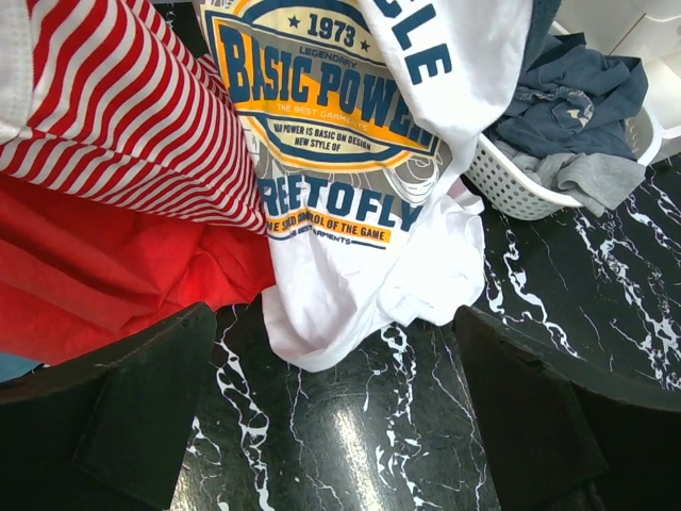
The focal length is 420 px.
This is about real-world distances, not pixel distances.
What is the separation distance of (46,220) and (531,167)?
0.440 meters

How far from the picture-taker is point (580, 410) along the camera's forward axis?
7.4cm

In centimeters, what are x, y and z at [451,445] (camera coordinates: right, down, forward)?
(10.4, 17.7, 39.2)

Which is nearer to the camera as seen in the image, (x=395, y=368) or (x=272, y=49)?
(x=272, y=49)

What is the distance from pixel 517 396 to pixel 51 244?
26.3 centimetres

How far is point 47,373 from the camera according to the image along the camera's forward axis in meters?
0.081

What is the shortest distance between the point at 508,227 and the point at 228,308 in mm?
340

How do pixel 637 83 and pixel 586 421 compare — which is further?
pixel 637 83

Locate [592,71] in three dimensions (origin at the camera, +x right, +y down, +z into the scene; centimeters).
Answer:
(29.8, -22.4, 48.9)

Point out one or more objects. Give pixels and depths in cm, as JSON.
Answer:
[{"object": "table", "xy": [596, 319], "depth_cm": 47.2}]

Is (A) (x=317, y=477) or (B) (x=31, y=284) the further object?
(A) (x=317, y=477)

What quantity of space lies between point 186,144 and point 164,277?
0.584 feet

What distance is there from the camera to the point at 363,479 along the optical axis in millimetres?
368

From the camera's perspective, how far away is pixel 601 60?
0.497 m

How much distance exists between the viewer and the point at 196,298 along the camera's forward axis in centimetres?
38.5

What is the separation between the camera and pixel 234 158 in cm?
25.2

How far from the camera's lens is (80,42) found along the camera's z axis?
0.489ft

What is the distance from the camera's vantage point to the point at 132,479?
0.090 metres
